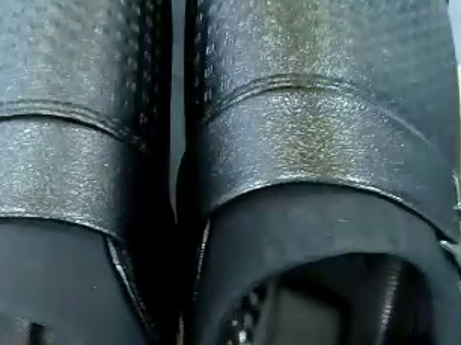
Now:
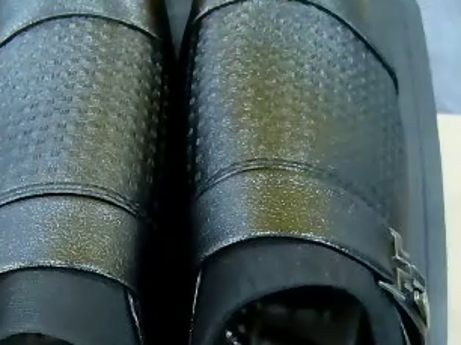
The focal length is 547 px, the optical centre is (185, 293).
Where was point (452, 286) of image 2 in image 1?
hidden
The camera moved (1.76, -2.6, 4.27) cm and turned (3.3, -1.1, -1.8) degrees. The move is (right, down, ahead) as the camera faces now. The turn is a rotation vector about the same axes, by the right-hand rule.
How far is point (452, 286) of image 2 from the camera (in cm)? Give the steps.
Same point in image 1: hidden, so can't triangulate
Estimated depth ≈ 31.0 cm
